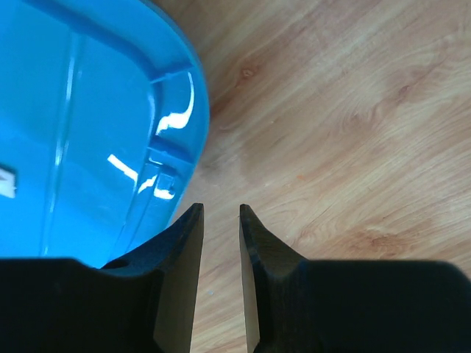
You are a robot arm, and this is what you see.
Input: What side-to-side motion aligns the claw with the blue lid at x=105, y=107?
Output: For the blue lid at x=105, y=107: 52 mm left.
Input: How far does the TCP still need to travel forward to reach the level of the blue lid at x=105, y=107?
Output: Roughly 26 mm ahead of the tips.
